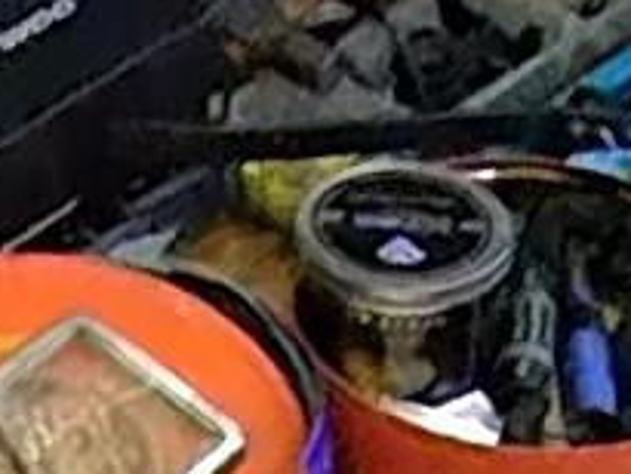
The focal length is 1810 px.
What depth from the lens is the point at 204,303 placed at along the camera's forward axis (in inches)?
38.91

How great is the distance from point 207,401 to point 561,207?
307 millimetres

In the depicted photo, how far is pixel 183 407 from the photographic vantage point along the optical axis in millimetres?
949

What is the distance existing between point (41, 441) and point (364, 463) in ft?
0.576

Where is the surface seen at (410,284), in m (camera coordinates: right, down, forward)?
(0.053, 0.027, 1.006)

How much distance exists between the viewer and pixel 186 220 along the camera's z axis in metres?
1.164

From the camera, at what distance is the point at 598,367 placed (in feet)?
3.463

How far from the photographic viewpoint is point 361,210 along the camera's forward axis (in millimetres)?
1048

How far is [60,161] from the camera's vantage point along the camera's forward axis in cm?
112.8

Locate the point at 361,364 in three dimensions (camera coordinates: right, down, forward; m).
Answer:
(0.027, 0.074, 1.053)

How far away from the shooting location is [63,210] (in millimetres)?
1095

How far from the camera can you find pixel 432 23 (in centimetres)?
129.7

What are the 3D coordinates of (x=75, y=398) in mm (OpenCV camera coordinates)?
(-126, 85, 953)

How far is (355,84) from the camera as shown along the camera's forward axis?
1.252 meters
